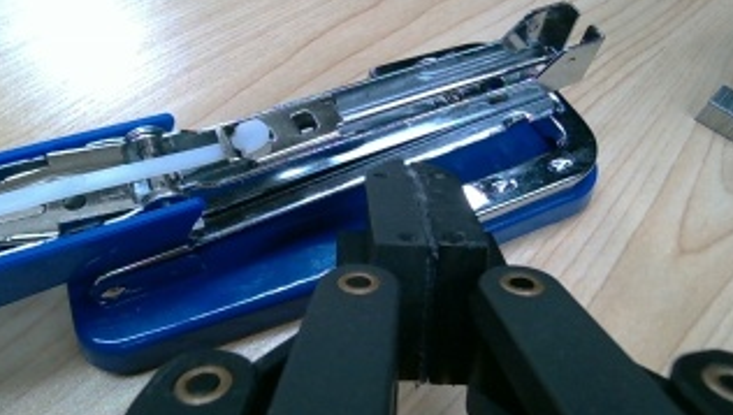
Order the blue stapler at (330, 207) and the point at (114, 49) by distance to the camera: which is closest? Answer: The blue stapler at (330, 207)
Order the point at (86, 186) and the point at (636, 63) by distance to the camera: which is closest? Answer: The point at (86, 186)
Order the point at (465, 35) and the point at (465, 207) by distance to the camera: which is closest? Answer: The point at (465, 207)
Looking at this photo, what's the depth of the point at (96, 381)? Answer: ~10.3 centimetres
